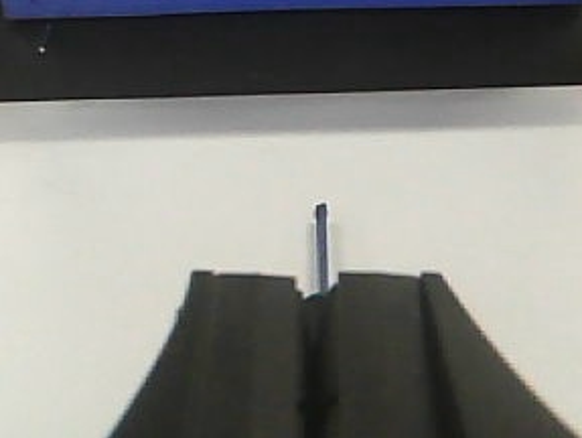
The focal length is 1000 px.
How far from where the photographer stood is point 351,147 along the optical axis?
0.632m

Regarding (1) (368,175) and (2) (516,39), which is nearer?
(1) (368,175)

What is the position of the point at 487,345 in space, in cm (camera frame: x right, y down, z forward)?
(2.0, 1.3, 10.7)

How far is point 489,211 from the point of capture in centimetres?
55.6

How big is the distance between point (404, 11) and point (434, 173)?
0.599 ft

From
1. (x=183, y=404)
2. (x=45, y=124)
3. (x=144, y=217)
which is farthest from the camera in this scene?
(x=45, y=124)

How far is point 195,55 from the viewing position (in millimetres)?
718

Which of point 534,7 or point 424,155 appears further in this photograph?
point 534,7

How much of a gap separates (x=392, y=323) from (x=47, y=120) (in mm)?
609

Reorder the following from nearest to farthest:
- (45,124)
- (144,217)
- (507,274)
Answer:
(507,274), (144,217), (45,124)

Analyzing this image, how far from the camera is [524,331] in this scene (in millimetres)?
466

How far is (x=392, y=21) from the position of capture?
720 mm

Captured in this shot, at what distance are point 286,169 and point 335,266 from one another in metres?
0.107

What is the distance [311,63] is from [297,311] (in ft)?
2.000

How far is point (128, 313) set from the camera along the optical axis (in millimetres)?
498

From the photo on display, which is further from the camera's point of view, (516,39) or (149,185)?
(516,39)

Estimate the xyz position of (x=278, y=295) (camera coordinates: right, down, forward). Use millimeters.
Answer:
(-1, 8, 113)

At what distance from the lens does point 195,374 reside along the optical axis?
0.327ft

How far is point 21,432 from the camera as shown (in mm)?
432

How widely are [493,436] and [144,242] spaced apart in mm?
471

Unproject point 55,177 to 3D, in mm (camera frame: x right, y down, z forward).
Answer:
(-143, -26, 620)

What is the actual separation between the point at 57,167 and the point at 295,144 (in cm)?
14.7

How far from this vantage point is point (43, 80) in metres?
0.717
